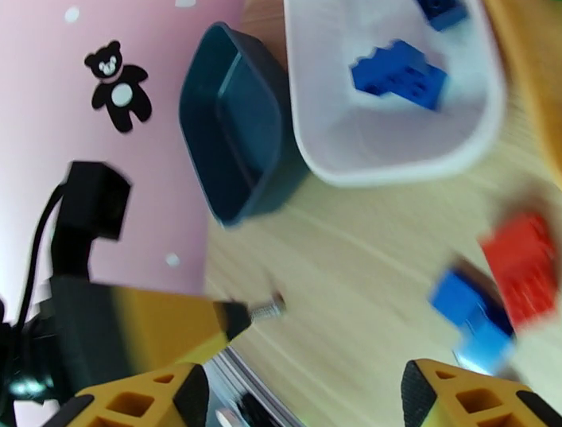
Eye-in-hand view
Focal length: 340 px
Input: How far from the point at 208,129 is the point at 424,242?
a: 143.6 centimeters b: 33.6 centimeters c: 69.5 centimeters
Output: b: 33.6 centimeters
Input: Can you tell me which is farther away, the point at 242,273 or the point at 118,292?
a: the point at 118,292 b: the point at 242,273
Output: b: the point at 242,273
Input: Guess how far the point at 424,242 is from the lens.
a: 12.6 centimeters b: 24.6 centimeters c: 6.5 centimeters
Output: b: 24.6 centimeters
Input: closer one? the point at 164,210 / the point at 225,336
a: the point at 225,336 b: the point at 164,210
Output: a: the point at 225,336
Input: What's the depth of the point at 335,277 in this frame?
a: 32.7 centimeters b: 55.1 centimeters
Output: a: 32.7 centimeters
